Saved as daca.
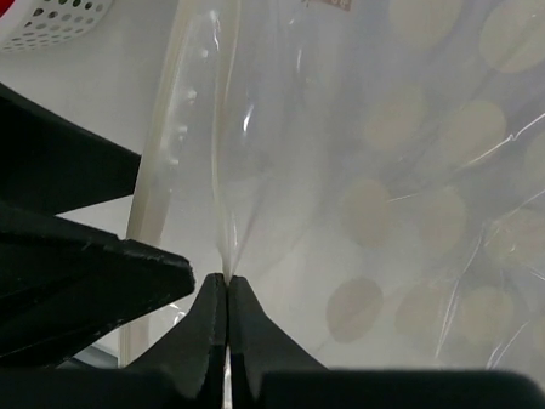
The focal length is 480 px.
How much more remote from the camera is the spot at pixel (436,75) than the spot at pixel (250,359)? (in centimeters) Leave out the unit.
17.5
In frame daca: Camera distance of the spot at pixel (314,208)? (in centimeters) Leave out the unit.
28.4
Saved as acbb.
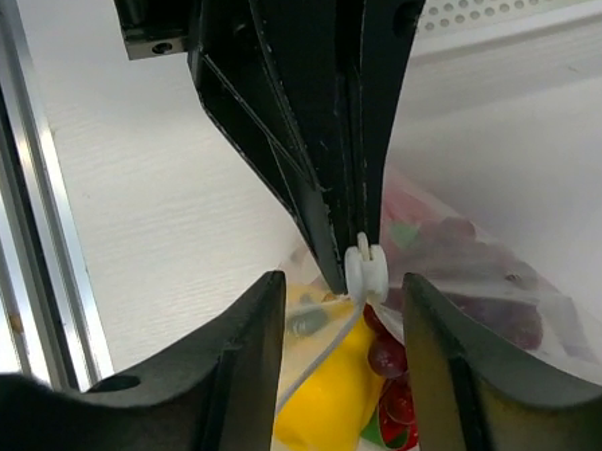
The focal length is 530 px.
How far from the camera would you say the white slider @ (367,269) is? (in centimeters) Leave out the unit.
15.0
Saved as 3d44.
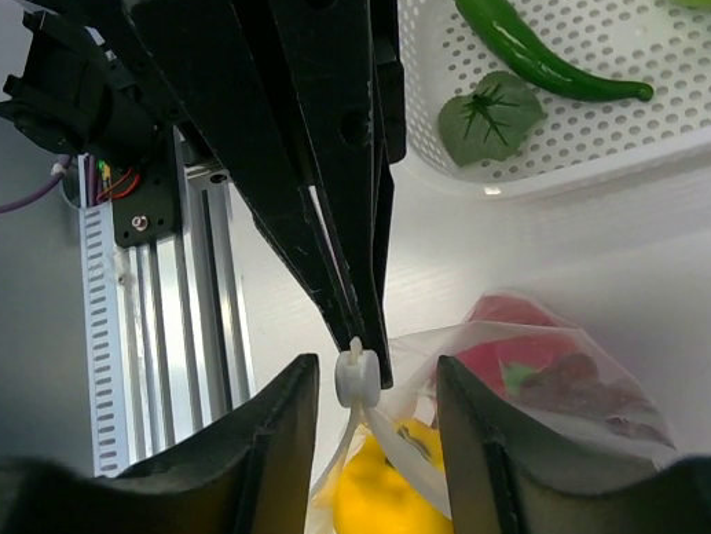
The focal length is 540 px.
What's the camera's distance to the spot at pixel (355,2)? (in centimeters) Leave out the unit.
11.7
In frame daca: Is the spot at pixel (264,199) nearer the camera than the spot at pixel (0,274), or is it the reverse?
spot at pixel (0,274)
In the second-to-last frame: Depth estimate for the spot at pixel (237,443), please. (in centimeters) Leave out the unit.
8.7
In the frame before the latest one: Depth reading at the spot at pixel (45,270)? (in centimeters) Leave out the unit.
40.2
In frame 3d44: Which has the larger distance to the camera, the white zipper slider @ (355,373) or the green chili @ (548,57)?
green chili
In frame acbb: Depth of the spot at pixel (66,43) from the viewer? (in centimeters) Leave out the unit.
39.8
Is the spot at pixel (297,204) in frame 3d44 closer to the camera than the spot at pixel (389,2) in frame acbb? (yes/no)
No.
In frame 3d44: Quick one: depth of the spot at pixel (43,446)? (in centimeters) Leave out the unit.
51.0
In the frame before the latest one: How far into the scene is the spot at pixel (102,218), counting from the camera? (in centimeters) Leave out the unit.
39.9
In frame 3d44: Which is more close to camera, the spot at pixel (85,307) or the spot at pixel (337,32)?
spot at pixel (337,32)
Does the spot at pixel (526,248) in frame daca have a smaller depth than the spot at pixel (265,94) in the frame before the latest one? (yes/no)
No.
